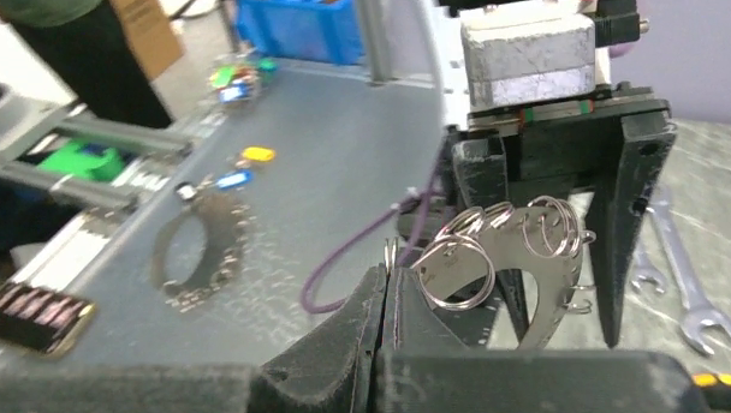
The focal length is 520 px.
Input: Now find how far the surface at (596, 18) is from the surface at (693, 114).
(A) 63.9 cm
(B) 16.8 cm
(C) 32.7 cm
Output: (A) 63.9 cm
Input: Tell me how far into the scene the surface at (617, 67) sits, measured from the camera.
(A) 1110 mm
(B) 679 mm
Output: (B) 679 mm
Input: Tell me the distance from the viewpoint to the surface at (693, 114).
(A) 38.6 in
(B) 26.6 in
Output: (B) 26.6 in
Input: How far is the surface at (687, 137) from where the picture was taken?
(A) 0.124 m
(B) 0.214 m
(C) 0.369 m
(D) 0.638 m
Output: (D) 0.638 m
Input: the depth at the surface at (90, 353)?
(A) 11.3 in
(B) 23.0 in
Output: (B) 23.0 in
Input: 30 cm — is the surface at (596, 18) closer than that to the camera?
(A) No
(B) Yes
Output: (B) Yes
